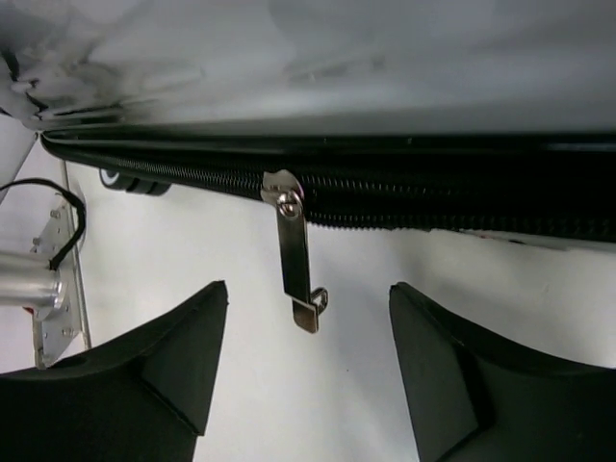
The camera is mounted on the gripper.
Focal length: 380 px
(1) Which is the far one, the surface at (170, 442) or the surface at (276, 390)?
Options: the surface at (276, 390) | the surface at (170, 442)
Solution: the surface at (276, 390)
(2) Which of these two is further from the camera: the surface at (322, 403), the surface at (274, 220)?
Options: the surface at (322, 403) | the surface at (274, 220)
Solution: the surface at (274, 220)
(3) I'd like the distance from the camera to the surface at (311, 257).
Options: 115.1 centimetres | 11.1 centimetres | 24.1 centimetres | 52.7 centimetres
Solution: 24.1 centimetres
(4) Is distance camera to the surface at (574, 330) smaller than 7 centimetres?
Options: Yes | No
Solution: No
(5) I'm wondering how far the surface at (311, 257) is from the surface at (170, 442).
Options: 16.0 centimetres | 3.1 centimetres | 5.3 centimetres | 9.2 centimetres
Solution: 16.0 centimetres
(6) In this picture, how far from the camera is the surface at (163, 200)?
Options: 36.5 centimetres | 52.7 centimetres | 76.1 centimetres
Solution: 36.5 centimetres
